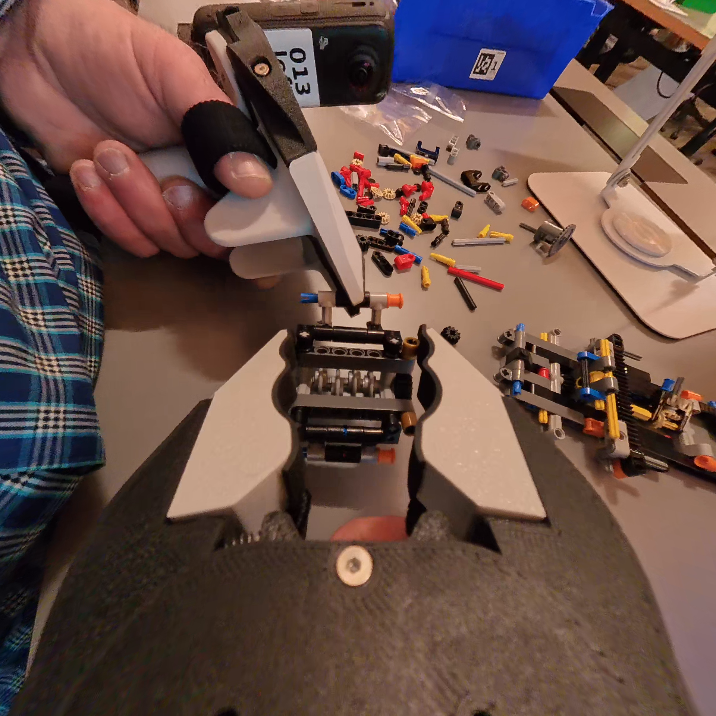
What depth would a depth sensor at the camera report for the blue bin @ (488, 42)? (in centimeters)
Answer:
37.8 cm
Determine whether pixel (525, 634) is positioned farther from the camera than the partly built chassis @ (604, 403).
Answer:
nope
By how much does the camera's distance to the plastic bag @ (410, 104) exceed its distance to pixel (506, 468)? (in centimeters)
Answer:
29.4 cm
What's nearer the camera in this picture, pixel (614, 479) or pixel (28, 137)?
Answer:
pixel (28, 137)
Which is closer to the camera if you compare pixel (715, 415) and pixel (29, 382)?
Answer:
pixel (29, 382)
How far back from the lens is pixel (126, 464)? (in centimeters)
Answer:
14.1 cm
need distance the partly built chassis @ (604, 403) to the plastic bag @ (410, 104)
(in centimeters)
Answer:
39.0 cm
